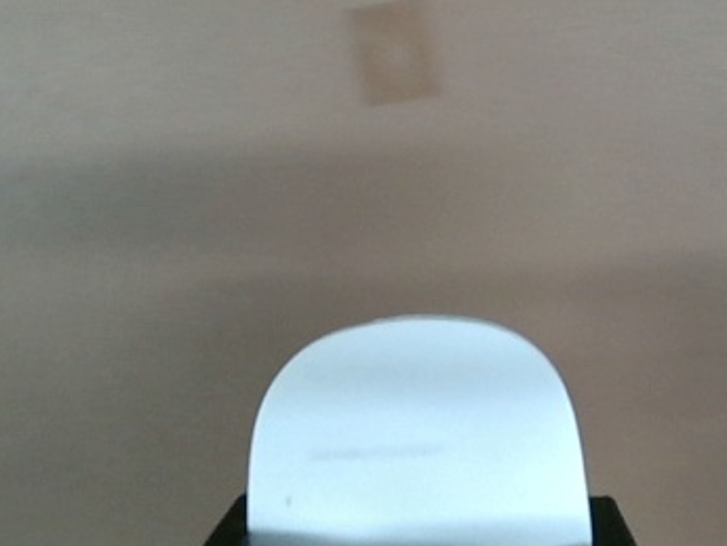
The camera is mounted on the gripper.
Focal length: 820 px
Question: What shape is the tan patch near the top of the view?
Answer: It is roughly rectangular and slightly tilted.

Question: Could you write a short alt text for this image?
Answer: A smooth white object with a rounded top at the bottom of the frame, against a plain brownish surface with a small tan patch near the top.

Question: Which is the closer of the two, the point seen at (416, 447) or the point at (607, 477)? Tell me briefly.
Answer: Looks like the point seen at (416, 447).

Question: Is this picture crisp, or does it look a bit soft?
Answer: It looks soft and slightly blurry, with little fine detail on the surface.

